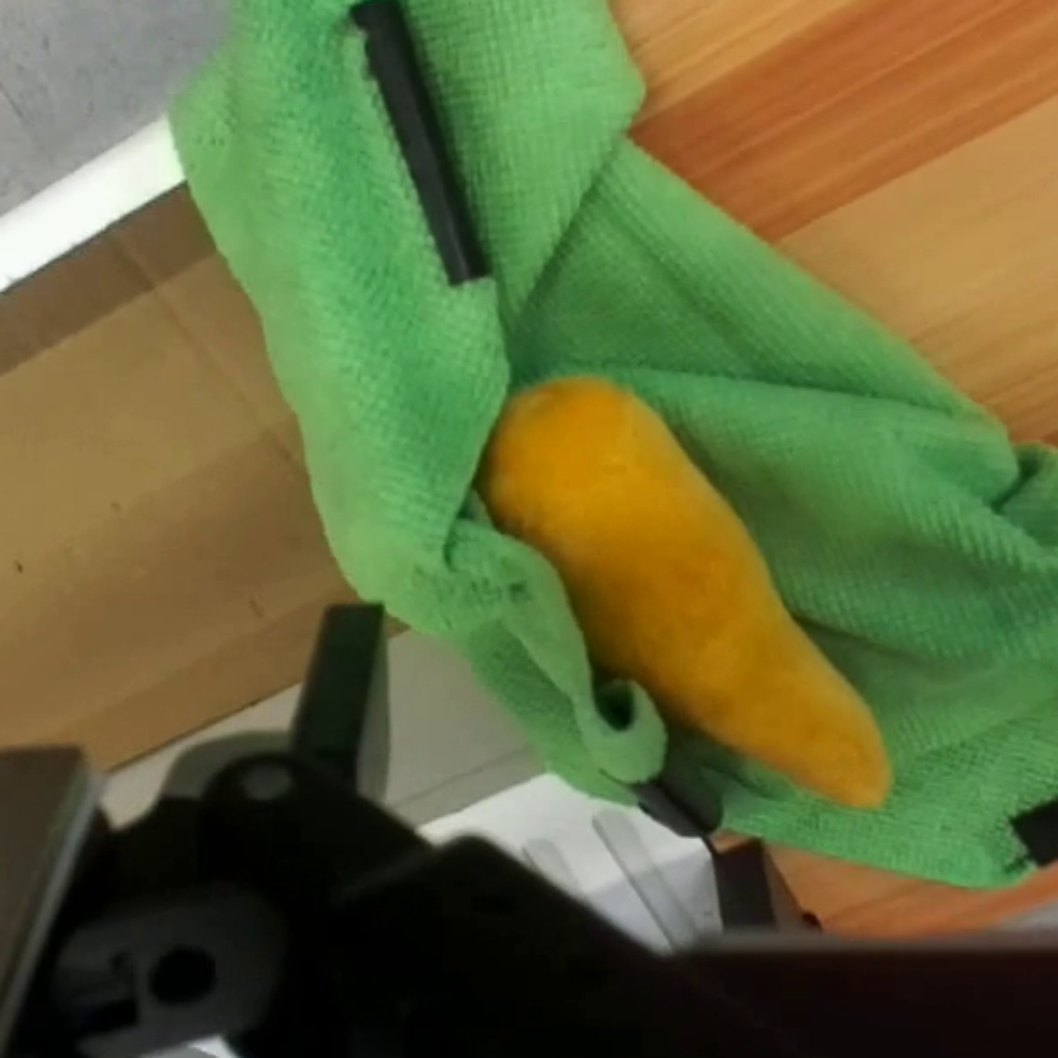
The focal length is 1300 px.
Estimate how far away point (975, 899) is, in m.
0.30
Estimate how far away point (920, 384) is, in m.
0.25
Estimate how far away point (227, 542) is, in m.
0.39
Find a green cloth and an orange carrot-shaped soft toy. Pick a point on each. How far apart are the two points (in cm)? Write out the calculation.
Green cloth: pixel (947, 542), depth ~ 24.9 cm
Orange carrot-shaped soft toy: pixel (593, 489), depth ~ 22.2 cm
Offset in the image plane ~ 7.0 cm
Depth offset = 24.9 - 22.2 = 2.7 cm
Straight-line distance = sqrt(offset in the image plane**2 + depth offset**2) = sqrt(7.0**2 + 2.7**2) = 7.5 cm
